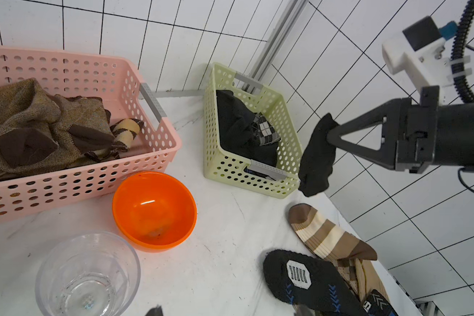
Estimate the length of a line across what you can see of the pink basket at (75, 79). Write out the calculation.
Actual span ≈ 22.9 cm
Opposite edges: (12, 219), (24, 48)
Apparent span = √((24 - 12)² + (219 - 48)²) = 171 px
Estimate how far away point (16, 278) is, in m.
0.261
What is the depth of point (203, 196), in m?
0.442
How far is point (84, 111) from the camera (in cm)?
36.1
